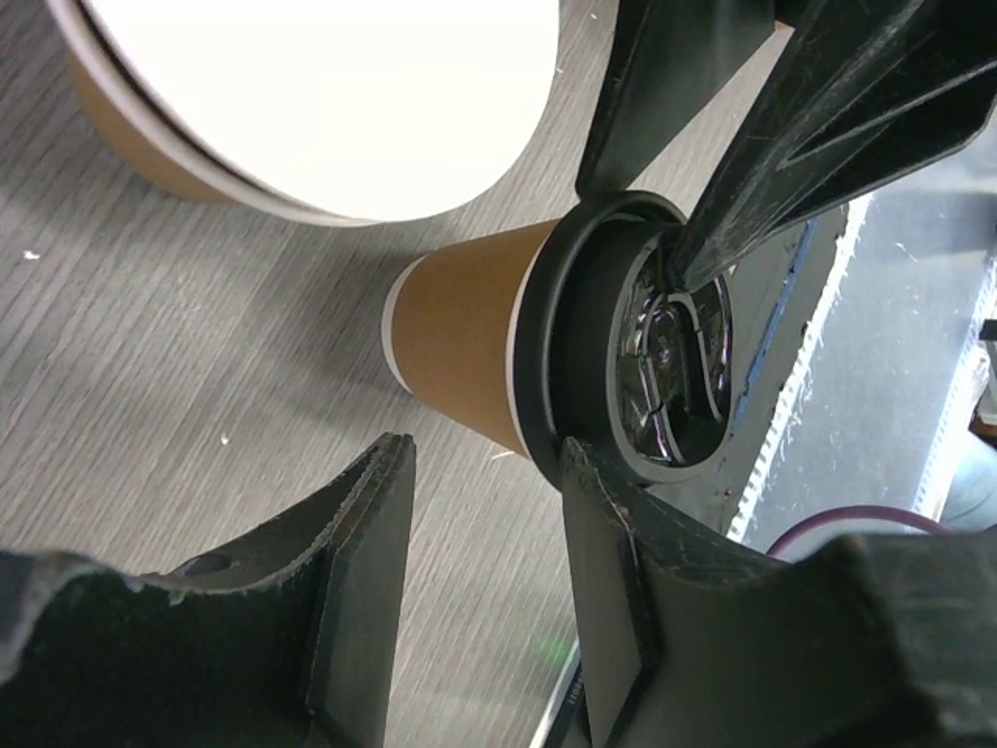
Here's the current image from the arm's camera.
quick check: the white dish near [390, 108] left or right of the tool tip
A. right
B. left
B. left
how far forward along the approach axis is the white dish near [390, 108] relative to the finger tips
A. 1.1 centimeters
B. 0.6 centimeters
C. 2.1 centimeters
C. 2.1 centimeters
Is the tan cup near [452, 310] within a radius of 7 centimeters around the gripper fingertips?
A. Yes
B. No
A. Yes
